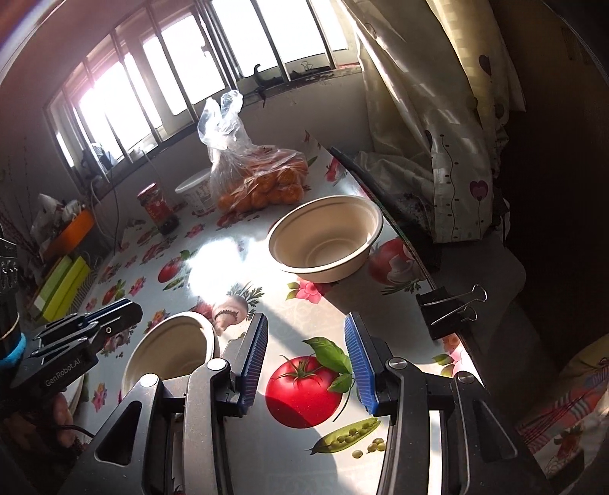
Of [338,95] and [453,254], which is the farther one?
[338,95]

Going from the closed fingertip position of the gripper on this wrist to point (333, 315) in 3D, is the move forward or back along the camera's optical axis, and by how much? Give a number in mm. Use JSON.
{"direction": "forward", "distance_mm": 97}

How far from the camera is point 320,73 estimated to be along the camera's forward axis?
498mm

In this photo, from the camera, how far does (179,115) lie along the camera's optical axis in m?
0.577

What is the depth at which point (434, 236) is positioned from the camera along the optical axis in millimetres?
453

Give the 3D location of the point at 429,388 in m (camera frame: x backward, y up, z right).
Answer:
(-0.065, -0.046, 0.044)

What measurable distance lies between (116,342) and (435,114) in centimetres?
74.1

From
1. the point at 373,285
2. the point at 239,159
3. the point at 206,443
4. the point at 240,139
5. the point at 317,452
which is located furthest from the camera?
the point at 239,159

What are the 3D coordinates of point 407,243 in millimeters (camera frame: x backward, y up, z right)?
(-261, 18, 124)

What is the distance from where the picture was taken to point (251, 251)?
0.355m

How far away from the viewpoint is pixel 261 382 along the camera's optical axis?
0.195 m

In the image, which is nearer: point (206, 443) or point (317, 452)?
point (206, 443)

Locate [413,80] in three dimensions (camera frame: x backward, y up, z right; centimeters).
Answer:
(-32.3, 35.1, 21.6)

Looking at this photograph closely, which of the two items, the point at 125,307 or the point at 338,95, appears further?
the point at 338,95

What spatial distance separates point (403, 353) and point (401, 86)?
0.484 metres

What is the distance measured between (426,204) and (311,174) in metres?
0.269

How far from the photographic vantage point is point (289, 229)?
0.292 metres

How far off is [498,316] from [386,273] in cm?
39.7

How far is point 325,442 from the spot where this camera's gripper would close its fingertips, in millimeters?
106

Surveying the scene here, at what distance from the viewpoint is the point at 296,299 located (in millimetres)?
256

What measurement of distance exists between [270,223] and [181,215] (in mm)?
383

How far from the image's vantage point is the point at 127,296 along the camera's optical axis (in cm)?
39.6

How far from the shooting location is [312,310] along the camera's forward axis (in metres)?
0.238

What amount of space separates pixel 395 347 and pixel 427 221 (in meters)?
0.392

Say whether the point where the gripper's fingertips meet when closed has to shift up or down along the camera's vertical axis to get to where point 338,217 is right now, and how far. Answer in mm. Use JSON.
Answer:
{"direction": "up", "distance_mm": 89}

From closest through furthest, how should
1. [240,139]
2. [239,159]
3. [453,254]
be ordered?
[240,139], [239,159], [453,254]

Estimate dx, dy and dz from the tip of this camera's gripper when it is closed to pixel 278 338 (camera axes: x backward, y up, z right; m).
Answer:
(-0.097, -0.044, -0.027)
